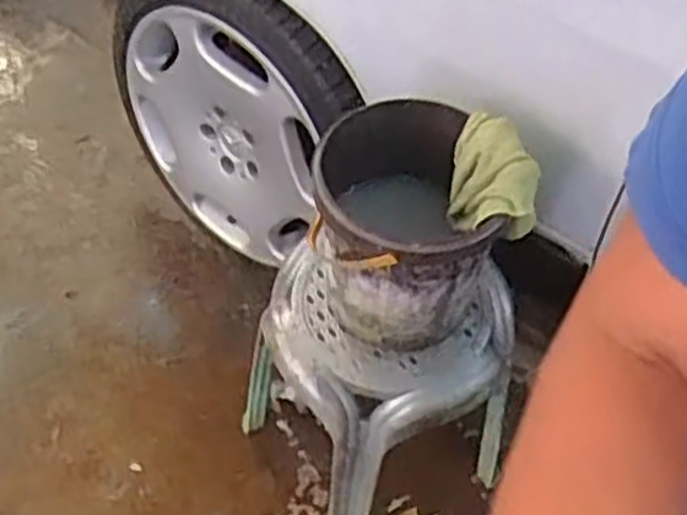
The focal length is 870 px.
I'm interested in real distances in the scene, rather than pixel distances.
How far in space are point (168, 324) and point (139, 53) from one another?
1.543ft

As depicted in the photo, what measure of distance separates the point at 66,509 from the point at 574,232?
88.0 centimetres

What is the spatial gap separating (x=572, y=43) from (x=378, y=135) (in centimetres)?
32.1

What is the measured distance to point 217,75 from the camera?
1371 mm

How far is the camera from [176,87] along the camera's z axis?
1503 mm

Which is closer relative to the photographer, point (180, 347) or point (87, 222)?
point (180, 347)

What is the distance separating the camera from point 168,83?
4.926ft

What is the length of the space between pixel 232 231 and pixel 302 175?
0.318 metres

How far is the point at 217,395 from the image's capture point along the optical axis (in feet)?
4.851

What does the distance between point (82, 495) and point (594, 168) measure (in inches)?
36.53

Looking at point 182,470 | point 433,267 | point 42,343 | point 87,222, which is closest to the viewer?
point 433,267

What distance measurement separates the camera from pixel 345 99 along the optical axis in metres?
1.294

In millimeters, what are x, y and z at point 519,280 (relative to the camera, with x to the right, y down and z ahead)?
(258, 33, 1263)

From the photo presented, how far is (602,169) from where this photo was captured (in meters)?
1.029

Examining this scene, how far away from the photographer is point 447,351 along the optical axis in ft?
3.578

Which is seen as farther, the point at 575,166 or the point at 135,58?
the point at 135,58

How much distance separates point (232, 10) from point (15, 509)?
826mm

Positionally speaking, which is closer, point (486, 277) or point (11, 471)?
point (486, 277)

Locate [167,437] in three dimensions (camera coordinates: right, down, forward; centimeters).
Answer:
(-28.8, 29.5, 143.7)

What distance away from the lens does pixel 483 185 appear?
38.45 inches

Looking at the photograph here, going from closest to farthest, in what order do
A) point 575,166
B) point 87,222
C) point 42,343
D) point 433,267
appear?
point 433,267 → point 575,166 → point 42,343 → point 87,222

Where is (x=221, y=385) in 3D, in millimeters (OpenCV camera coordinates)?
(-208, 218, 1488)

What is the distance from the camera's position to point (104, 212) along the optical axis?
5.710 ft
